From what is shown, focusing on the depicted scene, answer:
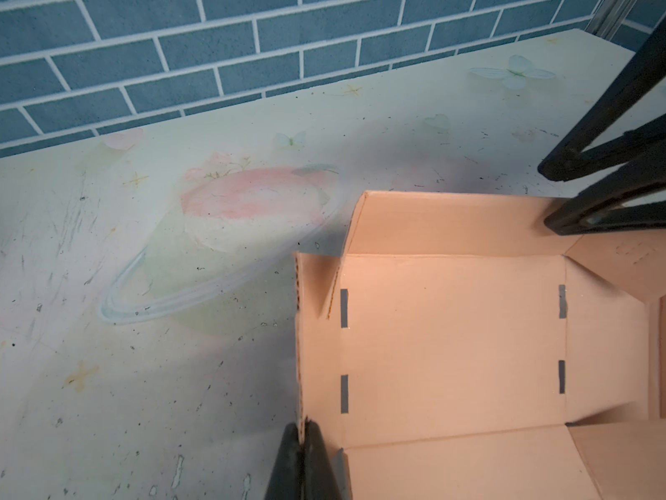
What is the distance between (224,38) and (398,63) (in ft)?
0.960

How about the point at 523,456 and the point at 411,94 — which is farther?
the point at 411,94

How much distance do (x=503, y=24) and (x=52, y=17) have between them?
657 mm

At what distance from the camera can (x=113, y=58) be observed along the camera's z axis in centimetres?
31.8

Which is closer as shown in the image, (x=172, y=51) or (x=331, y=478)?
(x=331, y=478)

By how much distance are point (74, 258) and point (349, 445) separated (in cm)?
28.9

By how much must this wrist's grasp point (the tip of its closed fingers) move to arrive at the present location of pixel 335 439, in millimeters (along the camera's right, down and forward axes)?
(11, 36, 51)

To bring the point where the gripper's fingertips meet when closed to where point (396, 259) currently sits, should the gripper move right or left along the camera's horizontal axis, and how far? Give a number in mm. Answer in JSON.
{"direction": "right", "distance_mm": 45}

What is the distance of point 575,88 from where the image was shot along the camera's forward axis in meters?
0.461

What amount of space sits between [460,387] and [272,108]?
390 mm

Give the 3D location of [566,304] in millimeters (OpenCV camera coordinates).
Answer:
(137, 31, 182)

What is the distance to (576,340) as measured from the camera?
181 millimetres

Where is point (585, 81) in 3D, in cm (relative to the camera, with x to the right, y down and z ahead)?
(36.6, -23.1, 47.6)

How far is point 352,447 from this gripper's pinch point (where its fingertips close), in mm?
72

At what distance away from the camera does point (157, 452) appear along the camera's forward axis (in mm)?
163

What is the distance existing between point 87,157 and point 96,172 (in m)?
0.039

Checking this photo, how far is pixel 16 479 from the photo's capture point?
14.7 cm

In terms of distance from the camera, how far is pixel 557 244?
0.181m

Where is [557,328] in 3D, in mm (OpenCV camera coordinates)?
(130, 44, 179)

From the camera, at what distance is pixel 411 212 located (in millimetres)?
135

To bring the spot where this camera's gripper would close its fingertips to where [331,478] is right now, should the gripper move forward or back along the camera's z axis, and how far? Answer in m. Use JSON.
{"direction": "back", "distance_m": 0.026}

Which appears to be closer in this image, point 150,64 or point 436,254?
point 436,254

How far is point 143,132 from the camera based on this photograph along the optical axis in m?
0.363

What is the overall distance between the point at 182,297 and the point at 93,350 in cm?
7.3

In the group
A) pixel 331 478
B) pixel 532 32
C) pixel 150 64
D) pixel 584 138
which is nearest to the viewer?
pixel 331 478

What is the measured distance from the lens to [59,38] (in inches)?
11.28

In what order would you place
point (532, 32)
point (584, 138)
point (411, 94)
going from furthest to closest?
point (532, 32) → point (411, 94) → point (584, 138)
